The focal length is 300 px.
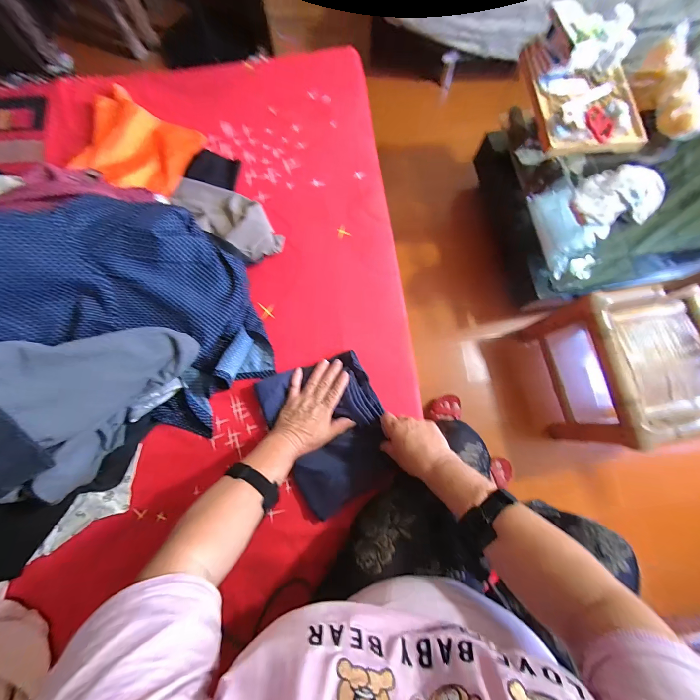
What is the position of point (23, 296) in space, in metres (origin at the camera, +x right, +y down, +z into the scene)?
(-0.464, -0.076, 0.432)

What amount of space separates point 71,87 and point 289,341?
2.553 feet

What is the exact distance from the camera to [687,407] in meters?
0.74

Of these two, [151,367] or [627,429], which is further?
[627,429]

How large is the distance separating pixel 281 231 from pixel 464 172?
0.94 metres

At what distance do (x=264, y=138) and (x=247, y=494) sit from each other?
70.8cm

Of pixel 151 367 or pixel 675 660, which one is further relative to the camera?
pixel 151 367

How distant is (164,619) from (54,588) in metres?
0.44

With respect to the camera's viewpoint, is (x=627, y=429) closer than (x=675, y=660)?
No

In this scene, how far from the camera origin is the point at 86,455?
44.5 cm

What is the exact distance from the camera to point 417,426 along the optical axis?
46.2 centimetres

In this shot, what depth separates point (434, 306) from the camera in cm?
107.9

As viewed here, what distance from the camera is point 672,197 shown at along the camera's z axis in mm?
1834

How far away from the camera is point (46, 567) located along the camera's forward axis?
1.592 ft

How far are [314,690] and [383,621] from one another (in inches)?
3.26

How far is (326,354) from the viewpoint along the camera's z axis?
0.56 metres

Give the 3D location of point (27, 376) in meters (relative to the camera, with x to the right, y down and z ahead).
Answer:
(-0.413, 0.033, 0.389)

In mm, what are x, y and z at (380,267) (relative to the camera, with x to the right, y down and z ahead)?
(59, -160, 591)

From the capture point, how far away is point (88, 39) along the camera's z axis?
1.43 metres

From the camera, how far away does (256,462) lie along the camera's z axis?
1.428 feet

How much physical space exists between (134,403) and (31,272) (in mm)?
228

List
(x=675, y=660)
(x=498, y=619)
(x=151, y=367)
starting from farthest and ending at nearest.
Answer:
(x=151, y=367)
(x=498, y=619)
(x=675, y=660)

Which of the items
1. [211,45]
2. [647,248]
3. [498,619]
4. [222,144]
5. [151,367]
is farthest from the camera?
[647,248]
